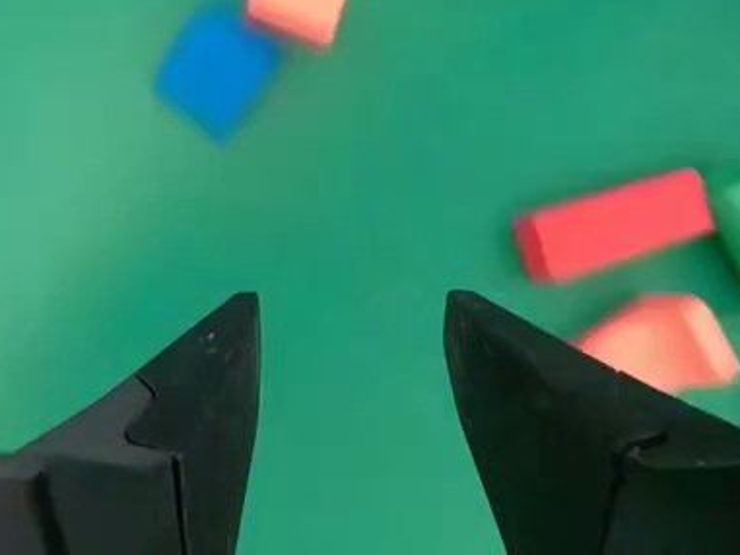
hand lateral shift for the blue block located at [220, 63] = 0.033 meters to the left.
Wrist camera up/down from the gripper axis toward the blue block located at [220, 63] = Up.
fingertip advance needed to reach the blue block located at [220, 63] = 0.108 meters.
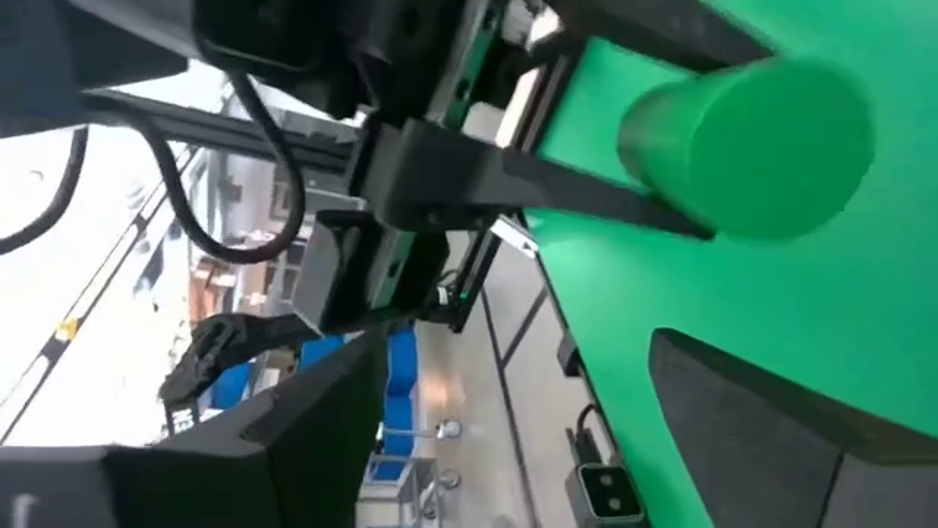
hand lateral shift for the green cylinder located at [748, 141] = 0.038 meters to the right.
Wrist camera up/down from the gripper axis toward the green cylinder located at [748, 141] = Up.
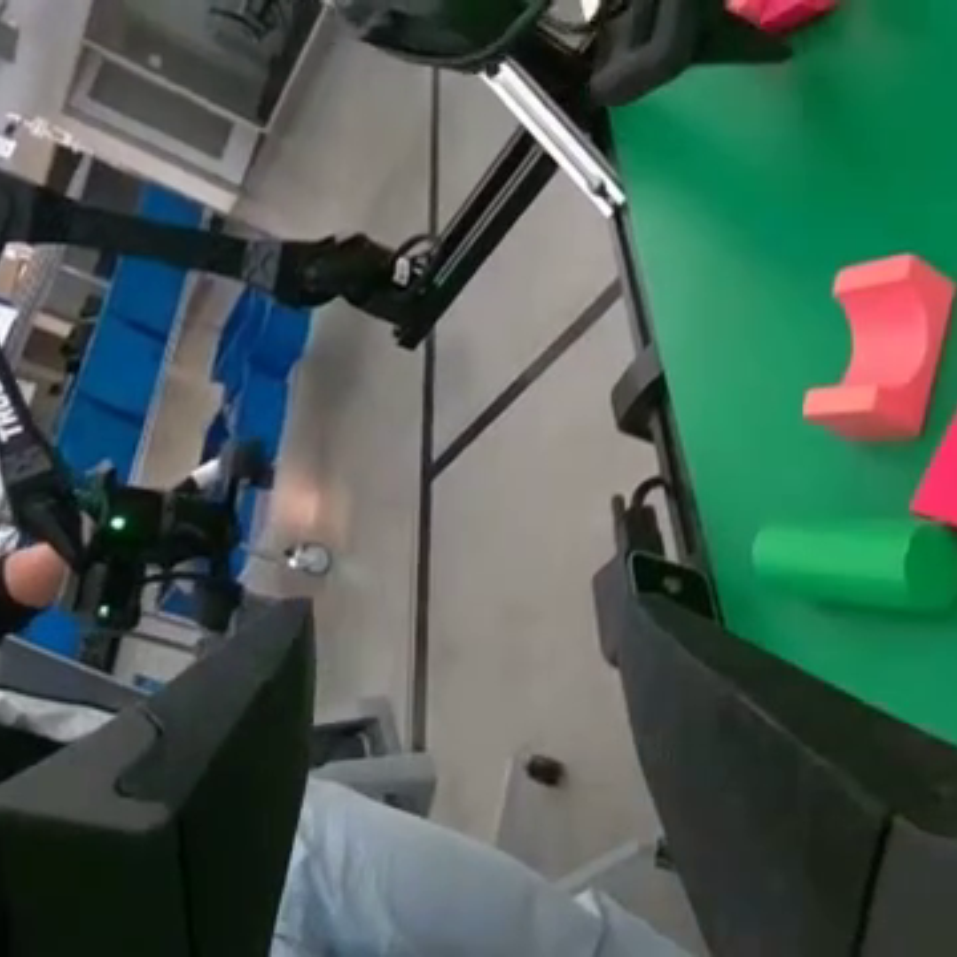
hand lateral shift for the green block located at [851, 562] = 0.145 meters to the right.
